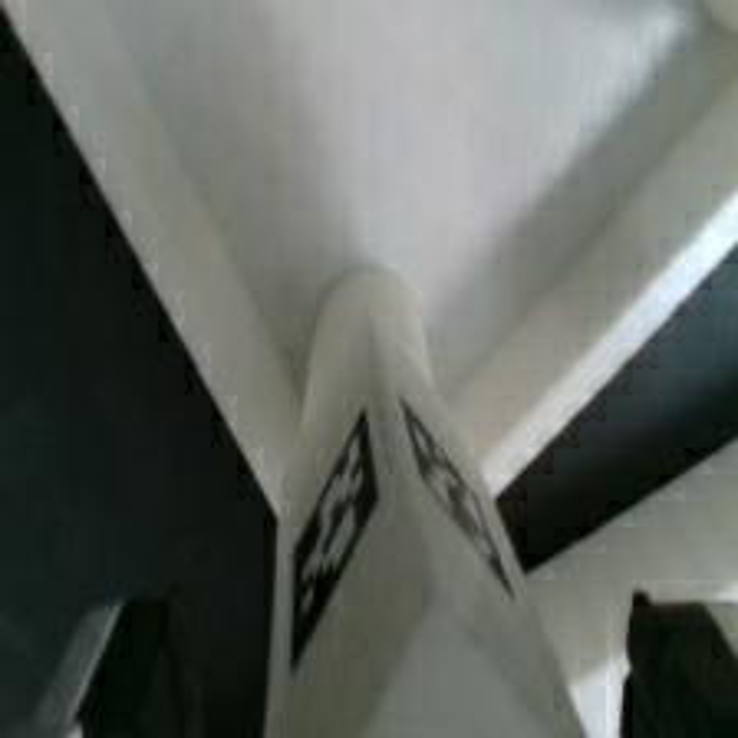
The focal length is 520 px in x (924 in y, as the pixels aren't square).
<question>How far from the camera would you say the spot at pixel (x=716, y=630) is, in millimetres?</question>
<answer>Around 72 mm</answer>
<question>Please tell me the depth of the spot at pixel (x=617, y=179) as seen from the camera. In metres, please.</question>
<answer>Around 0.141 m</answer>
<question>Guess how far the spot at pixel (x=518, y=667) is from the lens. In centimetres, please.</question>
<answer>Around 6.2 cm</answer>
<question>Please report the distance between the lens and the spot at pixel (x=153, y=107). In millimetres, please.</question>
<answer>Around 129 mm</answer>
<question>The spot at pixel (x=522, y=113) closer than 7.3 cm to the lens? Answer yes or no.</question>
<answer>No</answer>
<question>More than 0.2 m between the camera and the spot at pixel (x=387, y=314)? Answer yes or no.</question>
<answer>No</answer>
